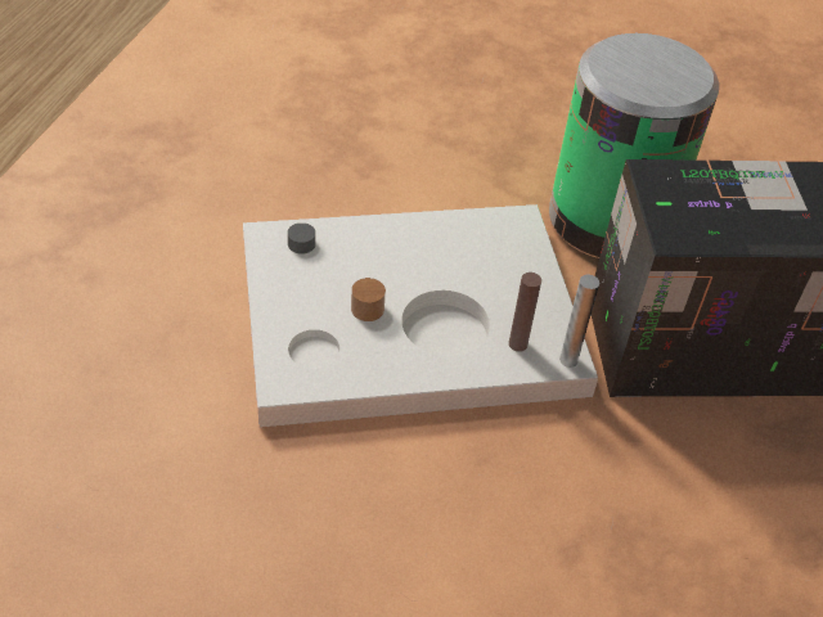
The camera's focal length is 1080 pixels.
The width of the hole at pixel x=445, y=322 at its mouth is 4.6 cm.
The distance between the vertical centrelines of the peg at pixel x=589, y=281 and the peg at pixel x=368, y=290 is 10.7 cm.
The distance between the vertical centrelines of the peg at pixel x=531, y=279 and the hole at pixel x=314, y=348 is 10.4 cm.
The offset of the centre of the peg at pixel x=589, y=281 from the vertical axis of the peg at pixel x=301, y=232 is 16.0 cm.
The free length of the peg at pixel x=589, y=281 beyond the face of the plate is 5.8 cm.
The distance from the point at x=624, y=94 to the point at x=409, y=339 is 16.6 cm.
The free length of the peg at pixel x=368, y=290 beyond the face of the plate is 1.5 cm.
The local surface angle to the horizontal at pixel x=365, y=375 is 0 deg.
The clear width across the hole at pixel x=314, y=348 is 2.6 cm.
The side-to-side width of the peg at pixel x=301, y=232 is 1.6 cm.
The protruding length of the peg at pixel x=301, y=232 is 0.9 cm.
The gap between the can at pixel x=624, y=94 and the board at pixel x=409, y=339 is 0.9 cm.
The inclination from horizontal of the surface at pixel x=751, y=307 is 90 deg.
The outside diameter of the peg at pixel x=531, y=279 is 1.0 cm.
